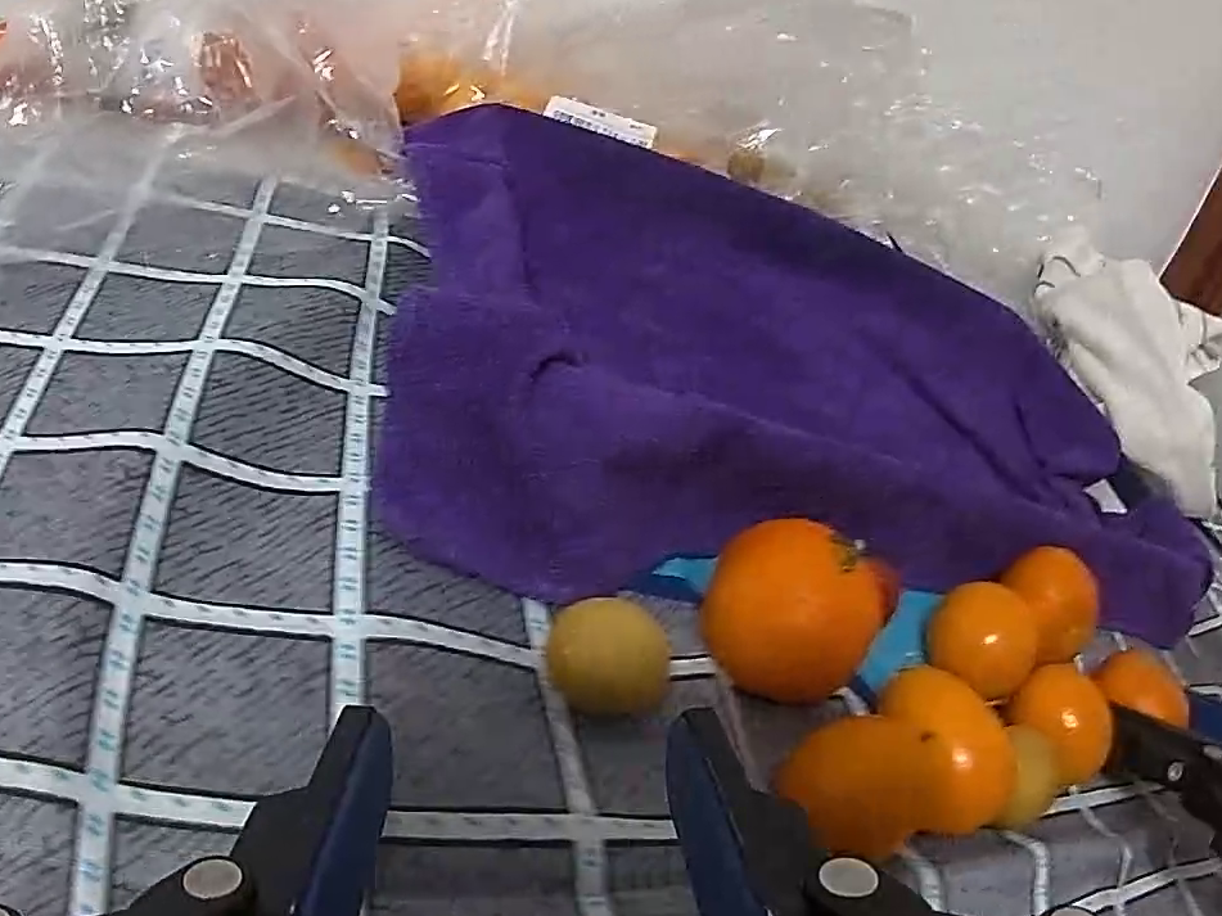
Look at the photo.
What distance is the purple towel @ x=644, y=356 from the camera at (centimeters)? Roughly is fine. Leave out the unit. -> 26
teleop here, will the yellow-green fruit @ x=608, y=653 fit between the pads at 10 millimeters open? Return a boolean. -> False
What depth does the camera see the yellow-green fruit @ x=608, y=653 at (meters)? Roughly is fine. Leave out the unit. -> 0.15
